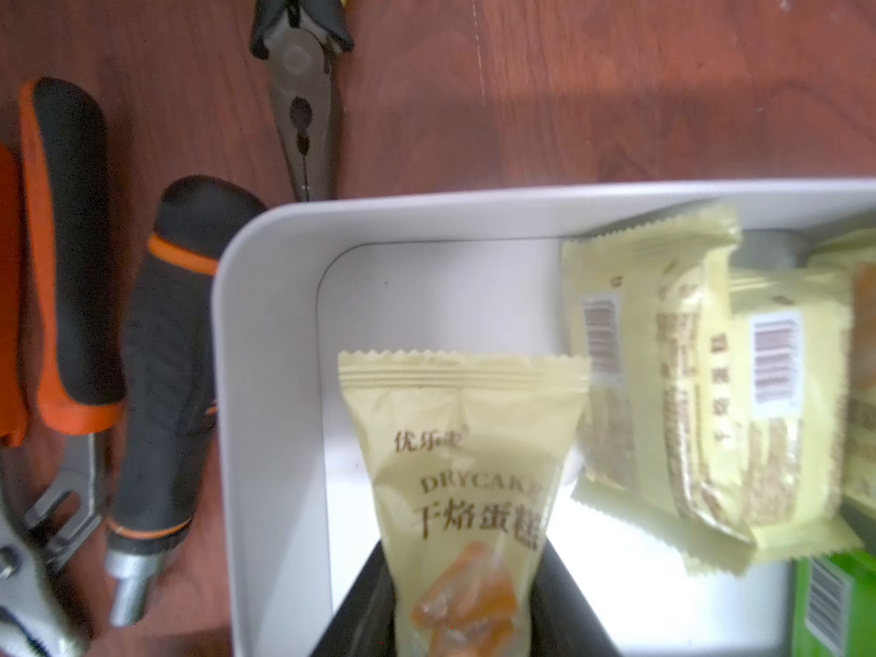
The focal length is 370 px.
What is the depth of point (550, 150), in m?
0.133
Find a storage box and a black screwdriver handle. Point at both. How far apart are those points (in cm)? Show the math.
Storage box: at (404, 272), depth ≈ 13.7 cm
Black screwdriver handle: at (204, 208), depth ≈ 10.8 cm
Offset across the image ≈ 5.6 cm
Depth offset = 13.7 - 10.8 = 2.9 cm
Distance = √(offset across the image² + depth offset²) = √(5.6² + 2.9²) = 6.3 cm
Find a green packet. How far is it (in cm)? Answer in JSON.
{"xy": [861, 610], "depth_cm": 10.7}
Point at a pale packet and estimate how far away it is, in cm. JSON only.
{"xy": [645, 277], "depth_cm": 10.0}
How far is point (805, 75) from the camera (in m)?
0.127
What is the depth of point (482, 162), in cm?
13.4
